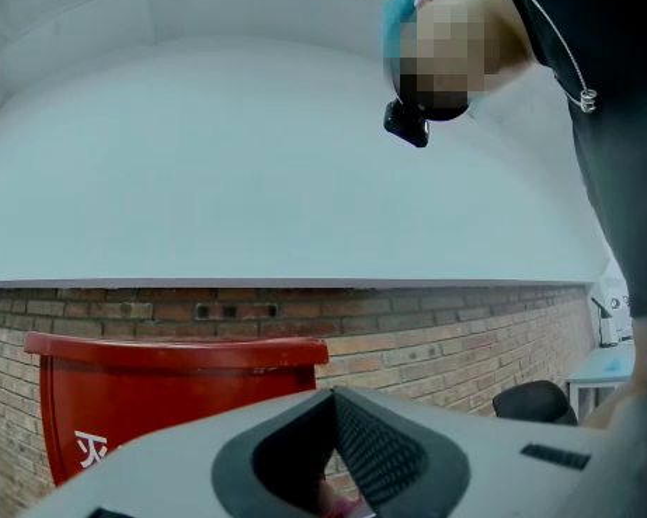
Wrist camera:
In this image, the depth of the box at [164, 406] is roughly 0.14 m.
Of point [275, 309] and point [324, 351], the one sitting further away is point [275, 309].
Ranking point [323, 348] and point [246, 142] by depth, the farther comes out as point [246, 142].
